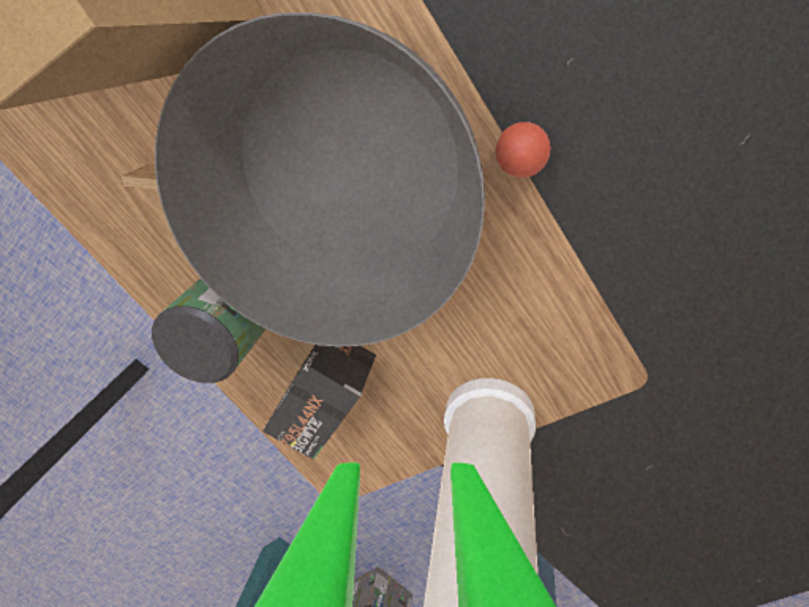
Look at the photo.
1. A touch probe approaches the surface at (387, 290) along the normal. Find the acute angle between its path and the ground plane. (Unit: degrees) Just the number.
22
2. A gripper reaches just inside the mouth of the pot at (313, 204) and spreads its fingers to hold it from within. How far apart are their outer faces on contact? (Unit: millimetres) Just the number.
228
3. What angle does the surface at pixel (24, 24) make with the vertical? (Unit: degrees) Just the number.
90
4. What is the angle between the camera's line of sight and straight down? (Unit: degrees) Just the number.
31
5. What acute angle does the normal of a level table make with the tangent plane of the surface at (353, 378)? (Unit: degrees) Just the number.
0
